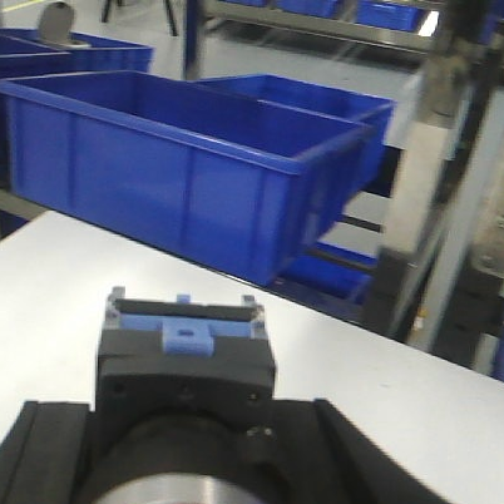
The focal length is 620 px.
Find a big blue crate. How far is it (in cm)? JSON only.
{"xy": [217, 178], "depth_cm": 77.4}
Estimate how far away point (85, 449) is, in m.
0.10
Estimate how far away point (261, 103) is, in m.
1.06
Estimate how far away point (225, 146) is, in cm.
74.2
